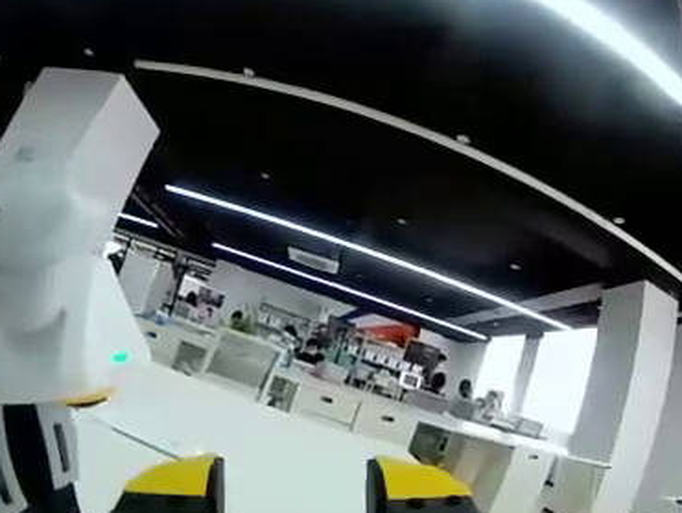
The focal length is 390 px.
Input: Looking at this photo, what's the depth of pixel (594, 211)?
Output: 2721 mm
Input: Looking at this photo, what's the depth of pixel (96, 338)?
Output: 107 mm
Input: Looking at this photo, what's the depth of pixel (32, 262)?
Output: 86 mm
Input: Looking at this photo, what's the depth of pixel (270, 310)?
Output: 4410 mm
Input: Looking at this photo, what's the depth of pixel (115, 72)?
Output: 2703 mm
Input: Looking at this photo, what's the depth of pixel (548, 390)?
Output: 4538 mm
